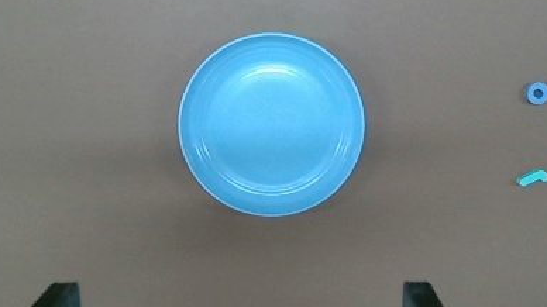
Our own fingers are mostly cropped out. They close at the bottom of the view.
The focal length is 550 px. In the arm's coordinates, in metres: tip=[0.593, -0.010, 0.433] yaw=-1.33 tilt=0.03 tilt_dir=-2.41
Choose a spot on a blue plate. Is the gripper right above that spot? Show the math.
Blue plate: pixel (271, 110)
Going straight down, the gripper lands at: (262, 98)
Gap right in the picture ≈ 0.010 m
Gap up in the picture ≈ -0.015 m
Picture right, in the arm's axes = (cos(yaw), sin(yaw)) = (cos(-1.33), sin(-1.33)) = (0.238, -0.971)
Picture up, in the arm's axes = (-sin(yaw), cos(yaw)) = (0.971, 0.238)
Move = gap right × picture right + gap up × picture up = 0.010 × (0.238, -0.971) + (-0.015) × (0.971, 0.238) = (-0.012, -0.013) m
New position = tip + move = (0.593, -0.010) + (-0.012, -0.013) = (0.581, -0.023) m
Distance to move = √((-0.012)² + (-0.013)²) = 0.018 m
Lined up (within 0.02 m)? 0.018 < 0.02, so yes
